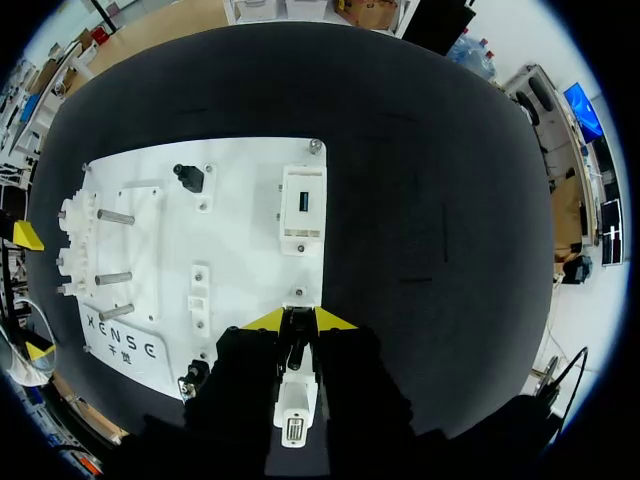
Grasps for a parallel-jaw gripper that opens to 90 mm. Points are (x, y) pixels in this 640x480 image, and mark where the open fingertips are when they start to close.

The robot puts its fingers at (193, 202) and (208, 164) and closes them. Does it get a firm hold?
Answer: Yes

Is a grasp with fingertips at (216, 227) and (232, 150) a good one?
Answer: No

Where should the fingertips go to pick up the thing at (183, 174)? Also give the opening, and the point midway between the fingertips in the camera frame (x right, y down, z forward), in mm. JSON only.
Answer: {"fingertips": [[188, 221], [210, 147]], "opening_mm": 58, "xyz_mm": [-80, -38, 136]}

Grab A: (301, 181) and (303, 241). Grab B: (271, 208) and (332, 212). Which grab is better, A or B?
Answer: B

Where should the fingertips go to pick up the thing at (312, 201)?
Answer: [[266, 205], [337, 208]]

